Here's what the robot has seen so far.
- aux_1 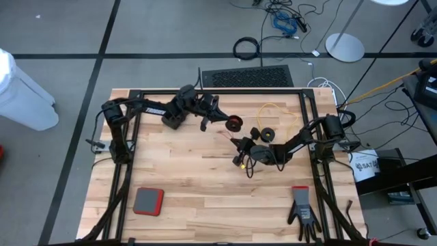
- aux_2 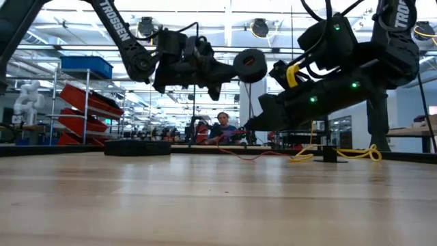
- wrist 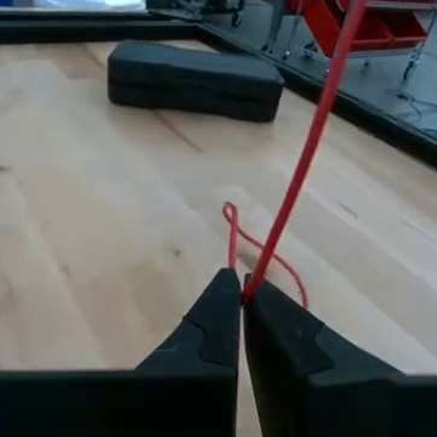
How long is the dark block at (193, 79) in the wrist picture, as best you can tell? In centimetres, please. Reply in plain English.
I'd guess 15.5 centimetres.
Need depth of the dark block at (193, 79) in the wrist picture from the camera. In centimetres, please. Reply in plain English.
Roughly 34.4 centimetres from the viewpoint.
